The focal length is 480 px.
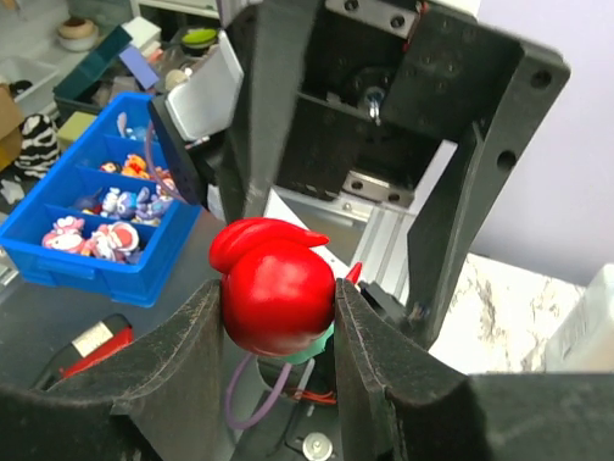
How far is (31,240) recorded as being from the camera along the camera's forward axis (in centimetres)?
60.6

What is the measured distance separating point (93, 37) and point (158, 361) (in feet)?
9.210

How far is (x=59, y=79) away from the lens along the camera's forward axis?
2.191 m

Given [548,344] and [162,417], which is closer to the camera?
[162,417]

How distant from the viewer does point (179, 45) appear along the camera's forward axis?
7.943 ft

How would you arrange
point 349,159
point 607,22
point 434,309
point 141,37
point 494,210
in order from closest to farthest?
point 434,309 < point 349,159 < point 607,22 < point 494,210 < point 141,37

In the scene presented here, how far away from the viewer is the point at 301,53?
171 millimetres

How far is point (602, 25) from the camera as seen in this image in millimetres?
471

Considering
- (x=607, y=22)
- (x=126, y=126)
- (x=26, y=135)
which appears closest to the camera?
(x=607, y=22)

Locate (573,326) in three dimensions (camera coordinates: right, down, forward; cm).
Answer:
(28.8, 10.3, 51.7)

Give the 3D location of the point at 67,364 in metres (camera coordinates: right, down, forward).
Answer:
(-0.274, 0.153, 0.542)

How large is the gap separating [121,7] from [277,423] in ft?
8.315

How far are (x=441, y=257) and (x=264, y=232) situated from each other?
0.080m

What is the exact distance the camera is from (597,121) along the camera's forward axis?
0.534m

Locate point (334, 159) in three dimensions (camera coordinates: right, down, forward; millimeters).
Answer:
(12, -32, 218)

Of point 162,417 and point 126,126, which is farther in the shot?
point 126,126

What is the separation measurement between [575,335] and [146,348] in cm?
52.6

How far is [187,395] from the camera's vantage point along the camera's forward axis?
3.45 inches

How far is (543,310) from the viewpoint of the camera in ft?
2.064

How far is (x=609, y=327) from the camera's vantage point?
44.3 centimetres

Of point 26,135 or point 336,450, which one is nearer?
point 336,450

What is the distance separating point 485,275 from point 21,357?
604 millimetres

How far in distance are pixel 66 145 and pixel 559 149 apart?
6.362ft
